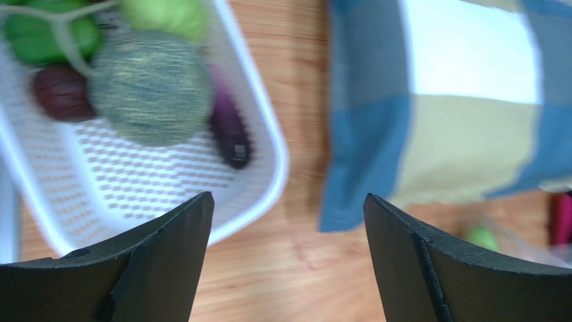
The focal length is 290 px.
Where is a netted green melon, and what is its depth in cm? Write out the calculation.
Pixel: (149, 86)
Edge pixels: (145, 145), (156, 31)
Size in pixels = sqrt((156 - 145)**2 + (145 - 31)**2) = 115 px
Real size ~ 11.1 cm
Distance = focal length * real size / size in pixels = 290 * 11.1 / 115 = 28.0 cm
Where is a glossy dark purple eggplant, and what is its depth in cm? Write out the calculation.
Pixel: (227, 125)
Edge pixels: (210, 122), (237, 112)
Size in pixels = sqrt((237 - 210)**2 + (122 - 112)**2) = 29 px
Real size ~ 3.6 cm
Distance = focal length * real size / size in pixels = 290 * 3.6 / 29 = 36.0 cm
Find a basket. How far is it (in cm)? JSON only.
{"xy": [98, 182], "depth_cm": 34.2}
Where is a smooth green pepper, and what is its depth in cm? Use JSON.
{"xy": [28, 34], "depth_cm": 28.5}
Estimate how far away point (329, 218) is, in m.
0.361
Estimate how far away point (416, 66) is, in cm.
34.7
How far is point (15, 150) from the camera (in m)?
0.253
